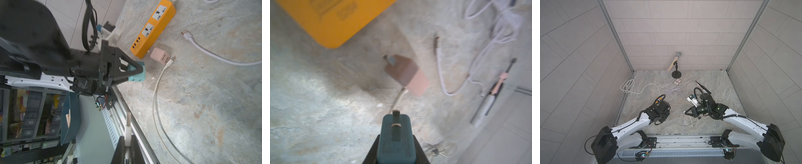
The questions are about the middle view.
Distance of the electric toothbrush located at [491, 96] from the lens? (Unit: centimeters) Approximately 34.3 centimeters.
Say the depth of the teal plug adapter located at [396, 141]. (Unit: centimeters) 7.0 centimeters.
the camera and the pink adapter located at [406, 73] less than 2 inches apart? no
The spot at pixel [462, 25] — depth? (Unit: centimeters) Estimated at 15.4 centimeters.
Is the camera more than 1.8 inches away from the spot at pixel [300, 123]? yes
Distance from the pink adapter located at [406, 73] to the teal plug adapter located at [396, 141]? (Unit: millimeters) About 57 millimeters, straight-line.
